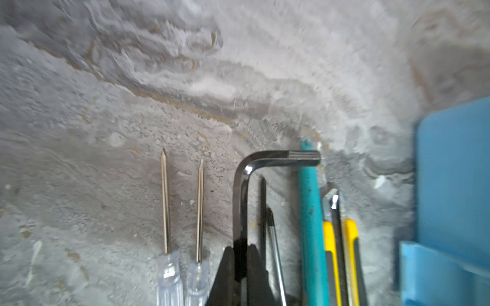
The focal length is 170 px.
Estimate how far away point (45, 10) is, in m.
0.126
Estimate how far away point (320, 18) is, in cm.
14.9
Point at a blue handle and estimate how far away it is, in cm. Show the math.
Position in the image: (315, 285)
Edges: (301, 237), (322, 235)
Apparent span = √((322 - 301)² + (237 - 235)²) = 21 px
Actual span ≈ 1.4 cm
Distance from the camera = focal length × actual span / apparent span = 170 × 1.4 / 21 = 11.3 cm
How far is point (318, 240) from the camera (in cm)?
11.7
